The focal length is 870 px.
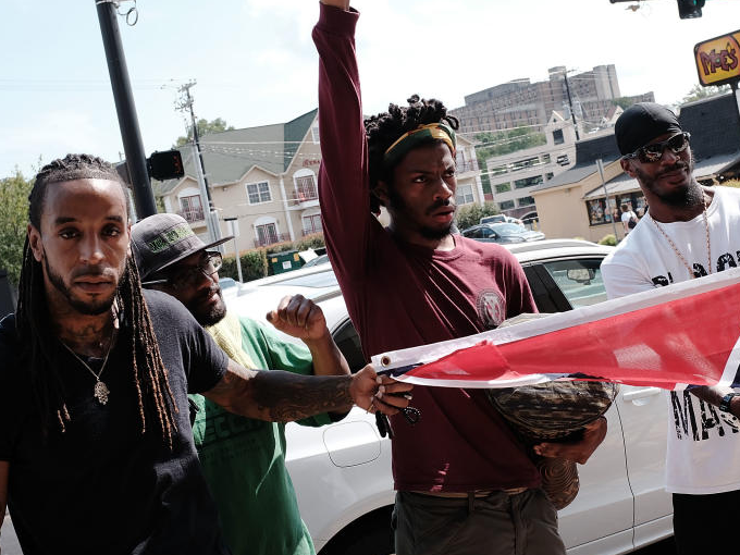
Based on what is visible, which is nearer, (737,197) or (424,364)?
(424,364)

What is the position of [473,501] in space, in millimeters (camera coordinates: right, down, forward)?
(289, 621, 2419)

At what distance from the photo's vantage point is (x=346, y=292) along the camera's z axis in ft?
8.55

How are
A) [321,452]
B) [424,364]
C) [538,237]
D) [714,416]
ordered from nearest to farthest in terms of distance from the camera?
1. [424,364]
2. [714,416]
3. [321,452]
4. [538,237]

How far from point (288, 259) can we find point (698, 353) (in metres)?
46.1

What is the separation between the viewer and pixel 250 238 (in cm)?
6510

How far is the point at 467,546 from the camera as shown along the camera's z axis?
241 centimetres

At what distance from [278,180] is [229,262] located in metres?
10.9

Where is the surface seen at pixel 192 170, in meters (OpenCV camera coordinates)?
(-13.16, -7.94, 65.33)

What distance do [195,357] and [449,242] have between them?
843 mm

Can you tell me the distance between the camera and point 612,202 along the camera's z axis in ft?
139

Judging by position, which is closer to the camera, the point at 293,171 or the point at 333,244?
the point at 333,244

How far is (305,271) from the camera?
16.9ft

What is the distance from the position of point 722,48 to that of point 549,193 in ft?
61.0

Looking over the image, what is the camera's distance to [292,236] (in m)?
65.7

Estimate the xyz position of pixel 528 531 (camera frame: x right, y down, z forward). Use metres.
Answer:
(0.45, 0.72, 2.48)

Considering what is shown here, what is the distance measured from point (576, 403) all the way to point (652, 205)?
39.7 inches

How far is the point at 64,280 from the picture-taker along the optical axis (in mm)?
1996

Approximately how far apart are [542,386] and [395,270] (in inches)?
21.1

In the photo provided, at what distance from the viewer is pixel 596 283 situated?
4862 mm

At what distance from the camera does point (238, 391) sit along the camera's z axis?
8.02ft

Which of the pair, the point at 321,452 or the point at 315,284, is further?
the point at 315,284

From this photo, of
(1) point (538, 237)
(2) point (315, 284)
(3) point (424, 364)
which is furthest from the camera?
(1) point (538, 237)
